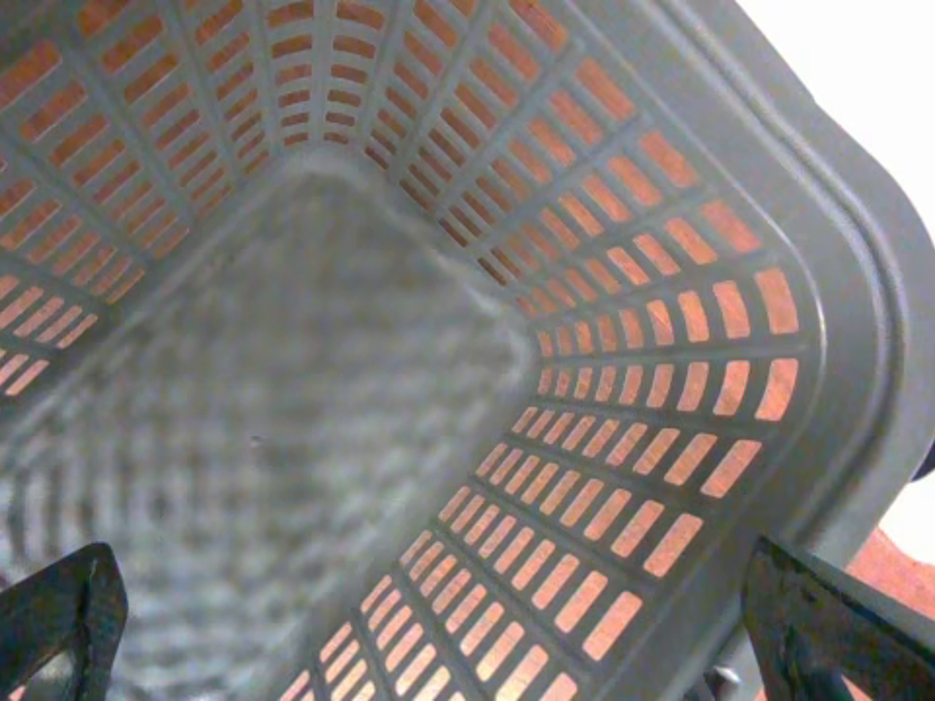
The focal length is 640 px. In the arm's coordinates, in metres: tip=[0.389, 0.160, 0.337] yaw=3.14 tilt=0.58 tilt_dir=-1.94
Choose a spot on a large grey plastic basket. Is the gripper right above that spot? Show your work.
Large grey plastic basket: pixel (404, 308)
Spot straight below the gripper: (324, 442)
Gap right in the image ≈ 0.050 m
Gap up in the image ≈ 0.088 m
Image right, in the arm's axes = (cos(yaw), sin(yaw)) = (cos(3.14), sin(3.14)) = (-1.000, 0.002)
Image up, in the arm's axes = (-sin(yaw), cos(yaw)) = (-0.002, -1.000)
Move = gap right · image right + gap up · image up = 0.050 · (-1.000, 0.002) + 0.088 · (-0.002, -1.000) = (-0.050, -0.088) m
New position = tip + move = (0.389, 0.160) + (-0.050, -0.088) = (0.339, 0.072) m
Length of the move = √((-0.050)² + (-0.088)²) = 0.101 m
Lined up (within 0.02 m)? 0.101 ≥ 0.02, so no
